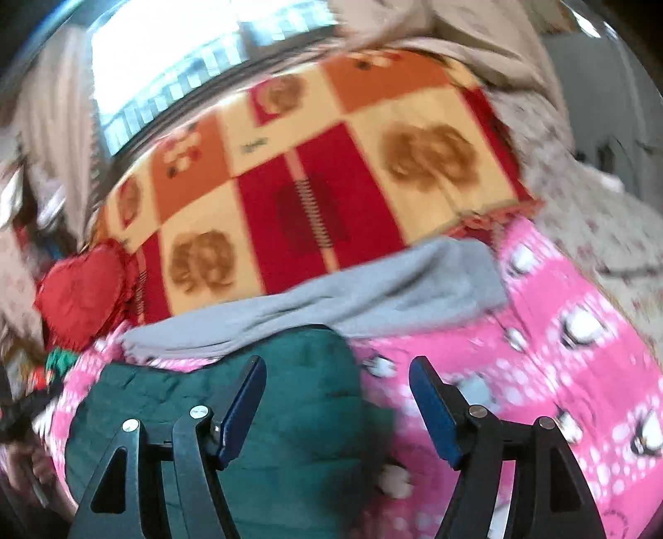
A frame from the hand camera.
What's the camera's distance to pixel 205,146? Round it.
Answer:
~0.48 m.
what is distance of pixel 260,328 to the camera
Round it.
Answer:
~0.40 m.
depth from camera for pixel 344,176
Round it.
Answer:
~0.43 m.
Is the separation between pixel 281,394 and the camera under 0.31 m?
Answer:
Yes.
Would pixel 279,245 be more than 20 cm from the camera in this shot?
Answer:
Yes.
